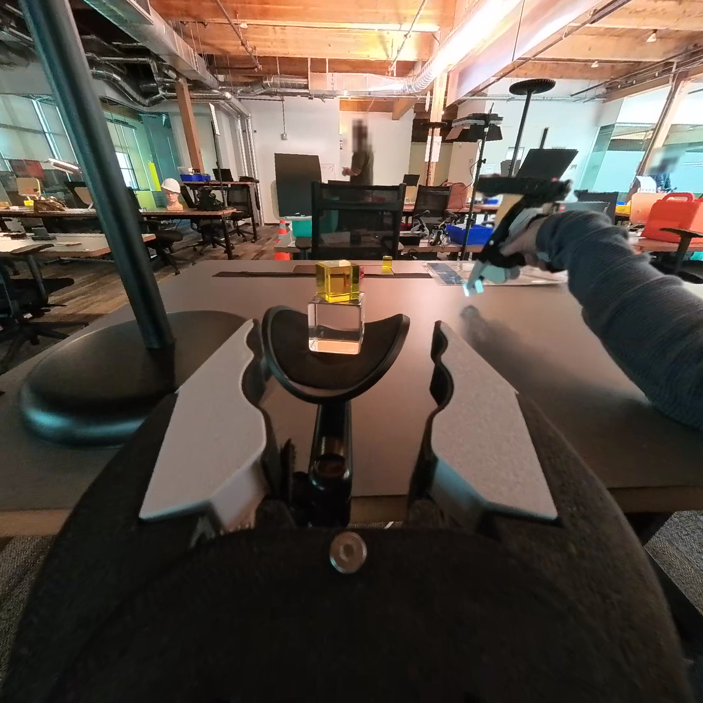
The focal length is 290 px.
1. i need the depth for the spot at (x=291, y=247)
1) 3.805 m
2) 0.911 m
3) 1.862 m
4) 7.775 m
3
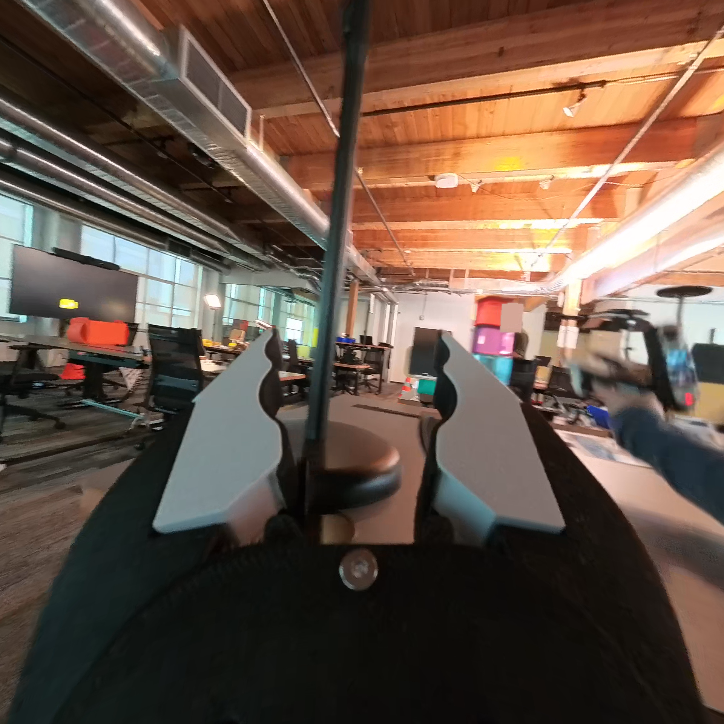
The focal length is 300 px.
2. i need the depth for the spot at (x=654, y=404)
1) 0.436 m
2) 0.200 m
1
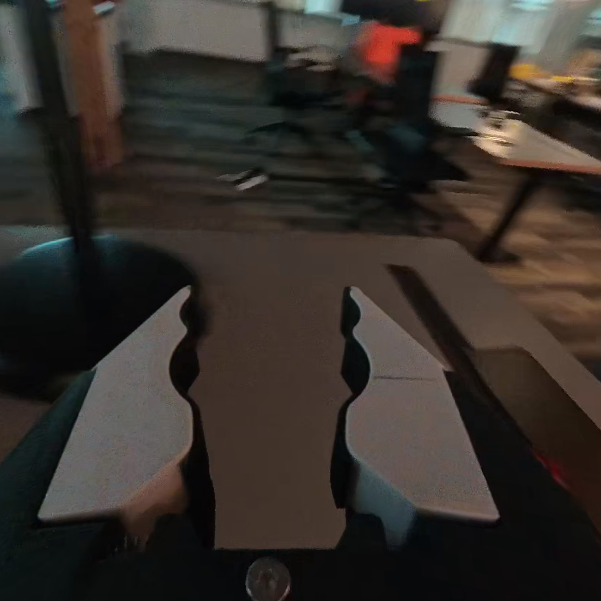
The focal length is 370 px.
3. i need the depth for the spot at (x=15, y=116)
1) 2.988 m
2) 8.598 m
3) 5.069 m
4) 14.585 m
1
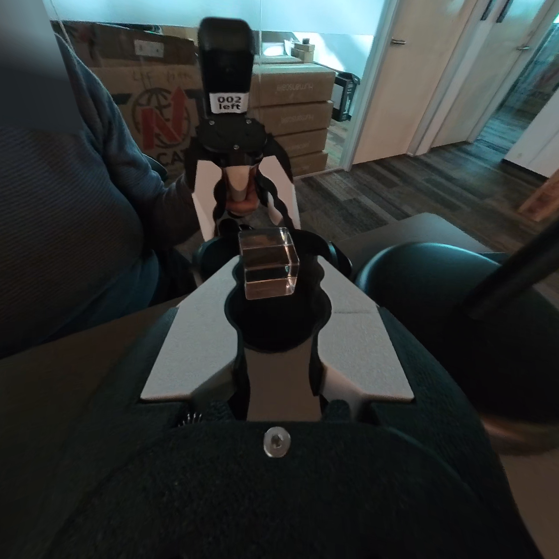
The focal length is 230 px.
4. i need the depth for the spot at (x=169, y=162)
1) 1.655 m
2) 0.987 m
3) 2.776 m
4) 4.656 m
1
